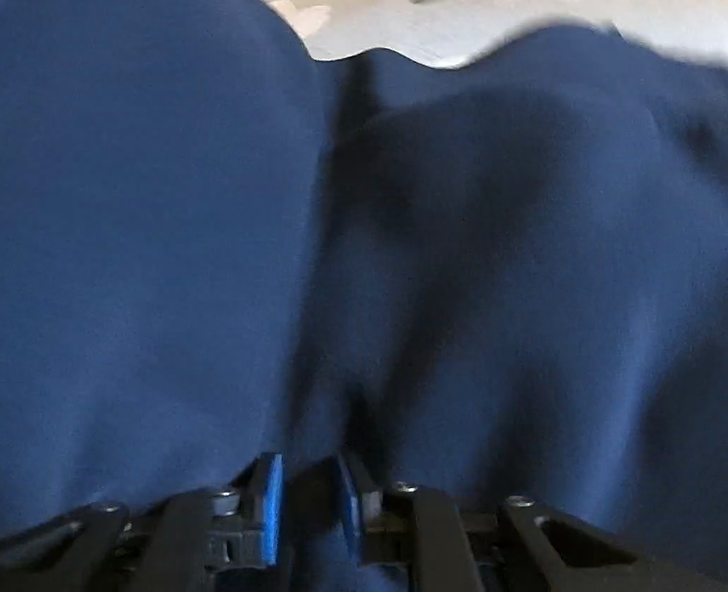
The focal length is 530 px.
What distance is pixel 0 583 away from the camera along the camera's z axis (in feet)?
0.162

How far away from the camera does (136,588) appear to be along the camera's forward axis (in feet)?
0.179

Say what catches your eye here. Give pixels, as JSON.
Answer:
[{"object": "large navy blue garment", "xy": [88, 186]}]

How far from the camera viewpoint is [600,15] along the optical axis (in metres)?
0.355

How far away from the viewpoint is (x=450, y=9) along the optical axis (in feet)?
1.348

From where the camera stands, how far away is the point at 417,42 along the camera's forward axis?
0.388 metres
